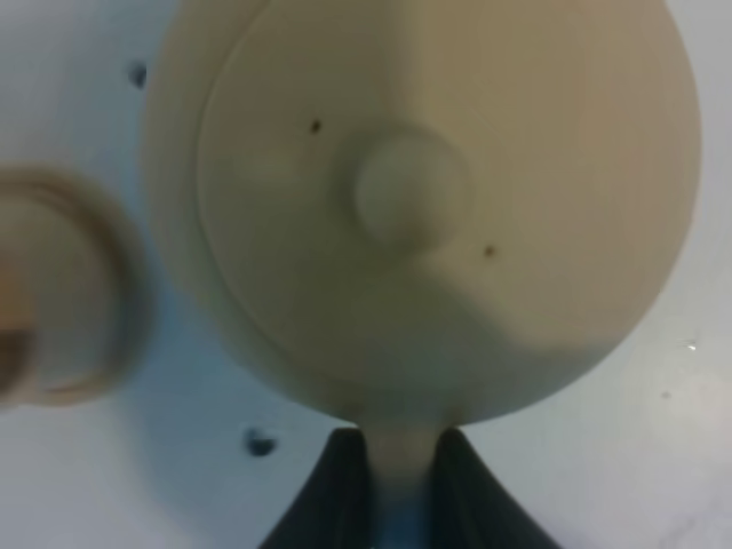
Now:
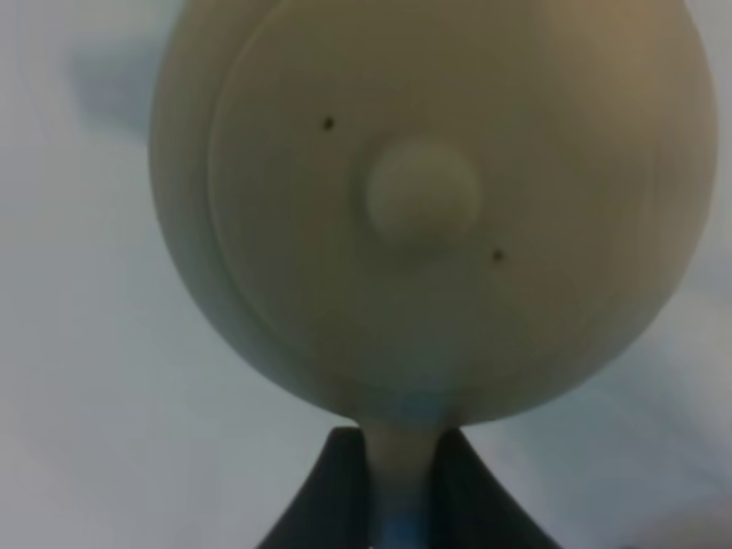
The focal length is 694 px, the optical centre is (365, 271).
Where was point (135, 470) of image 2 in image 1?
out of view
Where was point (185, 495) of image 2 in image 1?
out of view
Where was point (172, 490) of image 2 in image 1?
out of view
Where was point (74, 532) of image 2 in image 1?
out of view
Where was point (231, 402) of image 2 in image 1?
out of view
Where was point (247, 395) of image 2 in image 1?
out of view
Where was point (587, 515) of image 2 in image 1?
out of view
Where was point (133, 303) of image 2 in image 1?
out of view
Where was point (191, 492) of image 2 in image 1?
out of view
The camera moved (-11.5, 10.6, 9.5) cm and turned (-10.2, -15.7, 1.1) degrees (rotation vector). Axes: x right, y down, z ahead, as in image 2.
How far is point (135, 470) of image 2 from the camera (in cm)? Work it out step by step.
Match in image 1: out of view, so can't triangulate
Depth by eye ≈ 22.9 cm
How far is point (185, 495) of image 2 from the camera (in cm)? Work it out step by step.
Match in image 1: out of view, so can't triangulate
Depth by eye ≈ 23.0 cm
